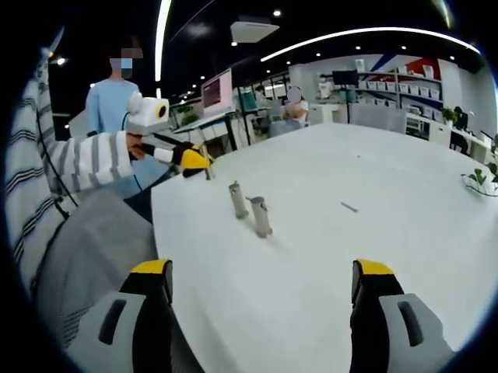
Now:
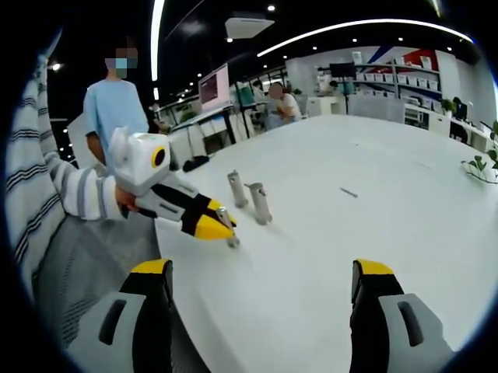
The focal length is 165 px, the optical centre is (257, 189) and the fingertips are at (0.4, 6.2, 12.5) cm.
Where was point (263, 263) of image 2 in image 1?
[262, 274]
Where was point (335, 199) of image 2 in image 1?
[335, 213]
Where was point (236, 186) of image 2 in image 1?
[237, 198]
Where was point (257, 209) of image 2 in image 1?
[258, 222]
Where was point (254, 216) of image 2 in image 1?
[255, 228]
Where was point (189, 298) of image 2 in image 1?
[187, 300]
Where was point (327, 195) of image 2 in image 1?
[328, 208]
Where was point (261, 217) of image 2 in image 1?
[261, 230]
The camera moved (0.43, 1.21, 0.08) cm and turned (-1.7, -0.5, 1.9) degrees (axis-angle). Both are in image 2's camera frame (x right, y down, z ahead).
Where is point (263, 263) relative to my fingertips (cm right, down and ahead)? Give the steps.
In image 1: (262, 274)
Lens distortion: small
With the camera's turn undone = (262, 274) rotated by (1.7, 0.5, -1.9) degrees = (266, 268)
Shift in y = 268 - 263 = 5 px, too small to triangulate
Depth: about 19.3 cm
Right of the camera: about 0.7 cm
Down from the camera: about 9.3 cm
From the fingertips = (right, down, depth) - fingertips = (0.7, 9.3, 19.3) - (0.4, 6.2, 12.5) = (0.3, 3.1, 6.8) cm
If I closed now, would that point be between the fingertips? no
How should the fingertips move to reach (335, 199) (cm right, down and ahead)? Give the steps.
In image 1: (335, 213)
Lens distortion: small
With the camera's turn undone = (335, 213) rotated by (1.7, 0.5, -1.9) degrees = (337, 205)
Shift in y = 205 - 199 = 6 px, too small to triangulate
Depth: about 26.3 cm
Right of the camera: about 13.5 cm
Down from the camera: about 1.8 cm
From the fingertips = (right, down, depth) - fingertips = (13.5, 1.8, 26.3) - (0.4, 6.2, 12.5) = (13.1, -4.4, 13.8) cm
If I closed now, would that point be between the fingertips? no
